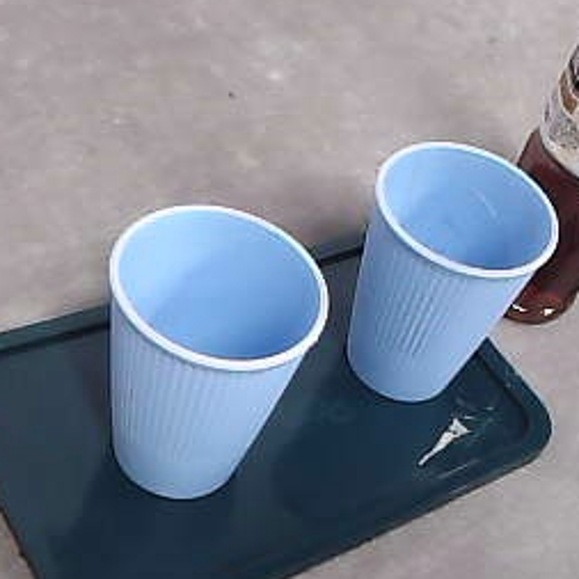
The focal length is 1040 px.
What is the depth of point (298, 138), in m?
0.638
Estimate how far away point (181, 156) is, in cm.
60.0
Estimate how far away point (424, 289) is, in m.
0.450
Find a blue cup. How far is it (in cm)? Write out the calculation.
Location: (463, 227)
Edge pixels: (350, 360), (505, 161)
Span in pixels = √((505 - 350)² + (360 - 161)²) = 252 px
True span ≈ 12.0 cm
Depth = focal length × true span / span in pixels = 1040 × 12.0 / 252 = 49.5 cm
